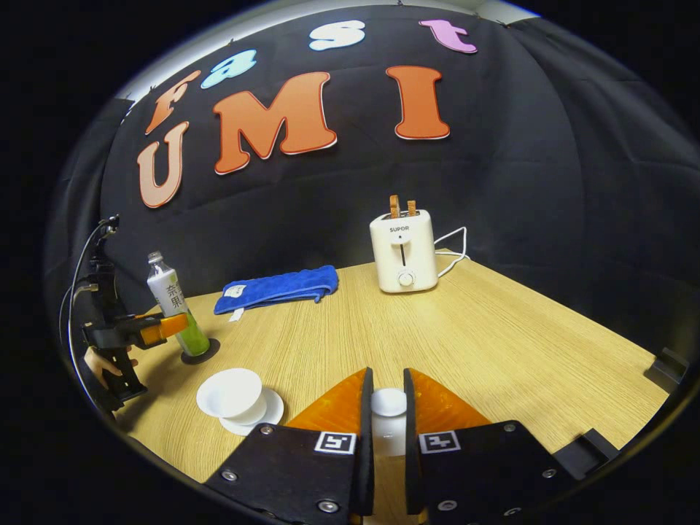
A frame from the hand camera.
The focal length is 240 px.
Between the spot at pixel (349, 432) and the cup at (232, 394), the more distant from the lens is the cup at (232, 394).
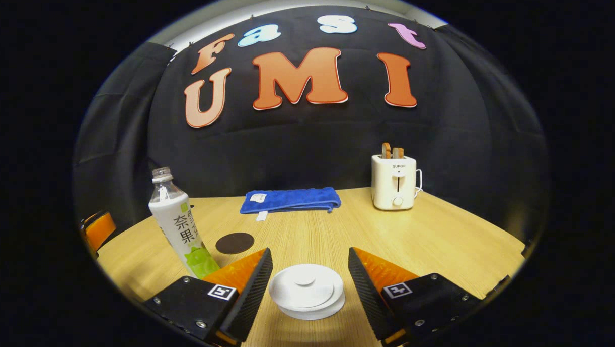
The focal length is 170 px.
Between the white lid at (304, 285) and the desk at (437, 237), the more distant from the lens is the desk.
